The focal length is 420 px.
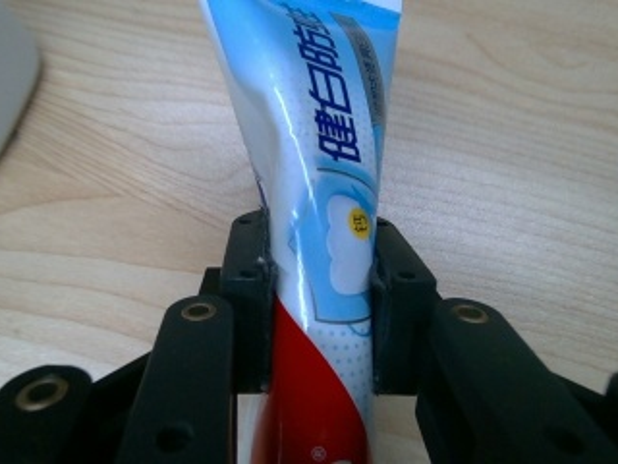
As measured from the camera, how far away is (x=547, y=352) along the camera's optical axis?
129 mm

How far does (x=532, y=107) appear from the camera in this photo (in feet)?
0.48

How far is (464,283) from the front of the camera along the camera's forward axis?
0.438 feet

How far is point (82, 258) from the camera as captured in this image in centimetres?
13.6

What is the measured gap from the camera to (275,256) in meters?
0.08

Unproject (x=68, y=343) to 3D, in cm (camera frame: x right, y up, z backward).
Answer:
(-7.8, -3.6, -13.0)

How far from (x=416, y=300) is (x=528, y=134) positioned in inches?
3.83

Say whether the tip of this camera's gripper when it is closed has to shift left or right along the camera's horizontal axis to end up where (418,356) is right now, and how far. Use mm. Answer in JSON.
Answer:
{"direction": "right", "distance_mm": 20}

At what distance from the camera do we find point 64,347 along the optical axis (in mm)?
130

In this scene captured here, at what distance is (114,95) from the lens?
5.89 inches

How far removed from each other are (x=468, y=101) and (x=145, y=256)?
0.12 meters

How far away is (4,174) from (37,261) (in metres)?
0.04

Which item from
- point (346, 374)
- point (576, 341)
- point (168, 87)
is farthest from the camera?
point (168, 87)

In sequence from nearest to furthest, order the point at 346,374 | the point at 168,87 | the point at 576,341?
the point at 346,374 → the point at 576,341 → the point at 168,87

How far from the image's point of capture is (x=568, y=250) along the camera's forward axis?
0.14m

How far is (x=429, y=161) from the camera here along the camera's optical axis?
143 mm

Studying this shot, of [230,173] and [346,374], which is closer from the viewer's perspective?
[346,374]

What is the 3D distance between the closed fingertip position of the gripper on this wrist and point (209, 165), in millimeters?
54

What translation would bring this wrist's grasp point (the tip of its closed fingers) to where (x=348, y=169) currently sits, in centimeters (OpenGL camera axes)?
(0.8, 1.8, 3.2)

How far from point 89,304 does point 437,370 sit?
0.11 meters

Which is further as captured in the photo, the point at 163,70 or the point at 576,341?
the point at 163,70

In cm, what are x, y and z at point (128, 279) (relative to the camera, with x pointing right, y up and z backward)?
(-6.0, -1.6, -13.4)

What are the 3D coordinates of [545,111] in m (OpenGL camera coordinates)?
(0.079, 0.040, -0.146)

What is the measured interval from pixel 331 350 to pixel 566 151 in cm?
11.5

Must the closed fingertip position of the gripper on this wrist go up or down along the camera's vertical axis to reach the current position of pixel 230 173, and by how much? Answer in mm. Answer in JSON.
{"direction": "up", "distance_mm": 27}
